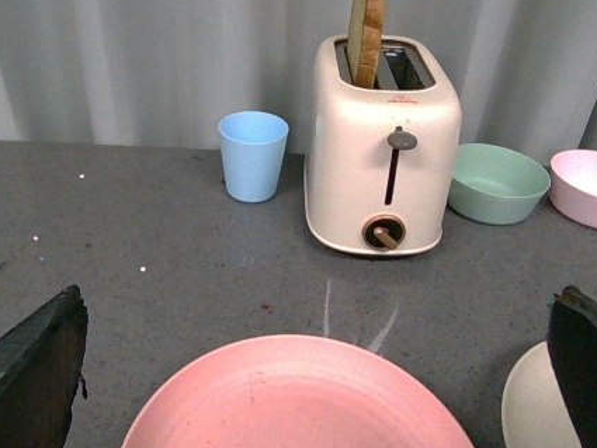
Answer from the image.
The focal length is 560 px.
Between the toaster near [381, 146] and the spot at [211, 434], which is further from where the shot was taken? The toaster near [381, 146].
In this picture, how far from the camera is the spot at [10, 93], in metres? ~0.682 m.
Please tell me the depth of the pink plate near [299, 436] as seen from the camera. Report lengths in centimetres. ~40.3 cm.
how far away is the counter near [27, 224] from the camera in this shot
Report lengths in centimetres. ~57.8 cm.
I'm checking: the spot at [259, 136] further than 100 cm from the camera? No.
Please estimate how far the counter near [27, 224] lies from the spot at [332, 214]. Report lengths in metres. ~0.321 m.
